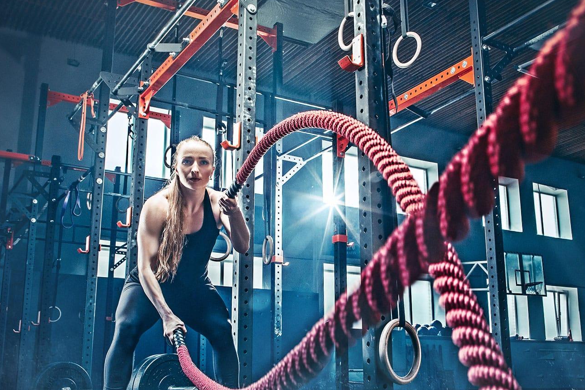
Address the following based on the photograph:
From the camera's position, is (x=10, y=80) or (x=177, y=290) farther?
(x=10, y=80)

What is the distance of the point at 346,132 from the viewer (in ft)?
4.04

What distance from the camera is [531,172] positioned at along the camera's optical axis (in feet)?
37.2

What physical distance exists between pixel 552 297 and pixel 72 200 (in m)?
8.95

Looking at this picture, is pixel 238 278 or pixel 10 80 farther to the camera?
pixel 10 80

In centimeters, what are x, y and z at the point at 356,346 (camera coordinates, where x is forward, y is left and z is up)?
(720, -80, -188)

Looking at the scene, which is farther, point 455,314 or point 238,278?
point 238,278

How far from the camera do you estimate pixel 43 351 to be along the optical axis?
5.90 meters

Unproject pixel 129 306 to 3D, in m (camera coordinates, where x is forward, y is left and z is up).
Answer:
(2.71, 0.72, -0.50)

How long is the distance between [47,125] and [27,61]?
1010 mm

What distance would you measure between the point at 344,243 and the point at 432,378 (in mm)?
5111

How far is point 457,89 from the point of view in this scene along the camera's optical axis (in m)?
9.86

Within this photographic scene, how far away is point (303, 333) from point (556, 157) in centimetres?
714

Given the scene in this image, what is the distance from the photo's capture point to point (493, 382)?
0.63 m

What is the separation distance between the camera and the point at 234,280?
3.18m

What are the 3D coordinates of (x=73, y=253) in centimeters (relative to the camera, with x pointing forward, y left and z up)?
(777, 276, -75)

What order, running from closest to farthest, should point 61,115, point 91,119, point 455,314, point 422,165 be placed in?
point 455,314 < point 91,119 < point 61,115 < point 422,165

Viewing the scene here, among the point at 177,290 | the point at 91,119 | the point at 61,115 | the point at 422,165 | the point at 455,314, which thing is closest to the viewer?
the point at 455,314

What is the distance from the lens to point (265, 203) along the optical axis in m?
6.07

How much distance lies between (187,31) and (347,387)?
5.79 m

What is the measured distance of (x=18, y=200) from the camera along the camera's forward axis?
24.5 feet

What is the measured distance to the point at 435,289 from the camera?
0.79m

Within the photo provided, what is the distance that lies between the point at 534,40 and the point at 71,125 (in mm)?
5899
